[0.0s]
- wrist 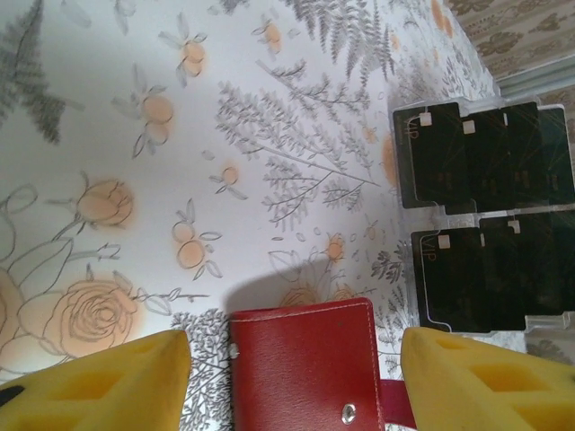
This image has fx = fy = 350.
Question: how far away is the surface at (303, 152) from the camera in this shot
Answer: About 8.3 in.

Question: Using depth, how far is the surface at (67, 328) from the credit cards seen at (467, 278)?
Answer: About 10.9 in.

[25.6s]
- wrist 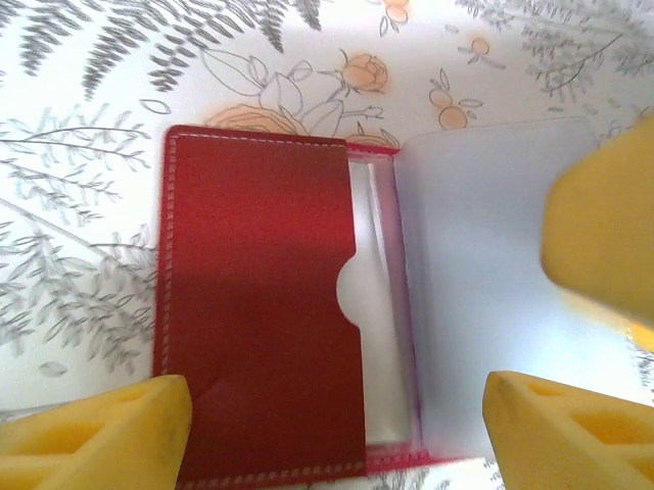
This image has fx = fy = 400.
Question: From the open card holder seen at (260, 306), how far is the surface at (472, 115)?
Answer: About 4.5 in.

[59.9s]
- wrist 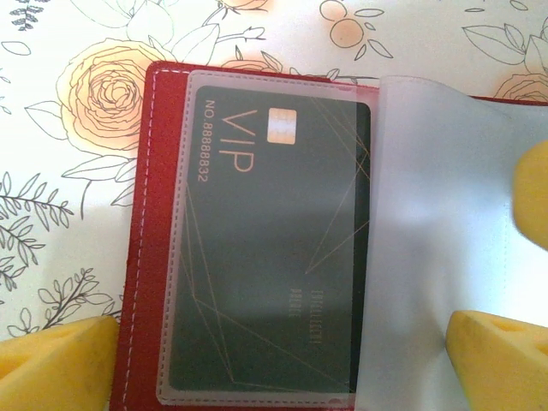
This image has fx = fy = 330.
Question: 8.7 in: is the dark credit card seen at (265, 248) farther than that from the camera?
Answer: No.

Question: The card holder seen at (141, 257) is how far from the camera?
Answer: About 3.7 in.

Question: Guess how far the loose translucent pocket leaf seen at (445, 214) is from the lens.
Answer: About 3.8 in.

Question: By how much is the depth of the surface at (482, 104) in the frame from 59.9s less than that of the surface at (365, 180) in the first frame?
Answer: 6.1 in.

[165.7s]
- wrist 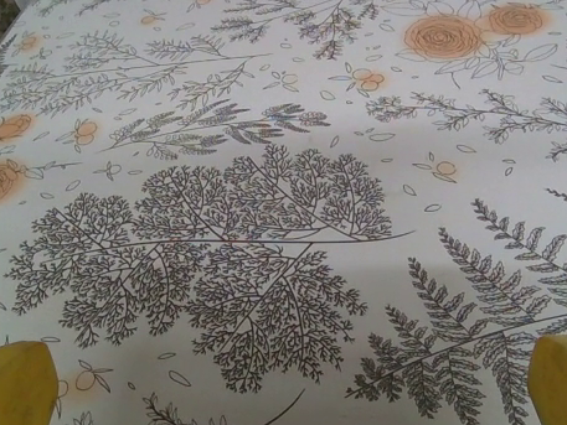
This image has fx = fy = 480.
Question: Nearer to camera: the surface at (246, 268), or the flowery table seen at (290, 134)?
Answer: The surface at (246, 268).

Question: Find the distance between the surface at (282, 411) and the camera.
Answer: About 6.1 in.

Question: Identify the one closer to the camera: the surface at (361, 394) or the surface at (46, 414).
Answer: The surface at (46, 414).

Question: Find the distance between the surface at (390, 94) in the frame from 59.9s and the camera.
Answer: About 3.9 in.

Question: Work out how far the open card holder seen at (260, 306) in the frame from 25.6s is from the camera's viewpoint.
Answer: About 4.5 in.

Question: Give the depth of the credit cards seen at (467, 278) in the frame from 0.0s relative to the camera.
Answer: About 11.2 in.

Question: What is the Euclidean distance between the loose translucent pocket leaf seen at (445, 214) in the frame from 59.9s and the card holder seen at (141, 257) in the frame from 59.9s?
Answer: About 3.5 in.

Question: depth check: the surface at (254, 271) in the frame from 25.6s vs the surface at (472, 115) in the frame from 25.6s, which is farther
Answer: The surface at (472, 115) in the frame from 25.6s.

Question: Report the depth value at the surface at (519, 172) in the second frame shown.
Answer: About 4.7 in.

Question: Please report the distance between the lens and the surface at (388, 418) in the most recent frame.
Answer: About 5.9 in.

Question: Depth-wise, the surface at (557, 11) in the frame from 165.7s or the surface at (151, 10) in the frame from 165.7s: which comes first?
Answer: The surface at (557, 11) in the frame from 165.7s.

